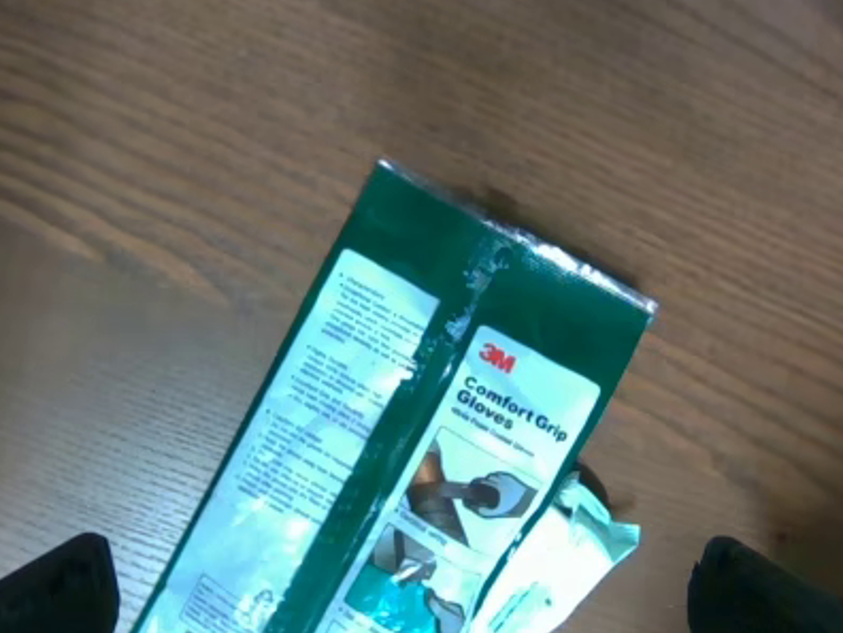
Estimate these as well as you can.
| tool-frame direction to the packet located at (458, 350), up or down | down |
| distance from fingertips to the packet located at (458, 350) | 20.7 cm |
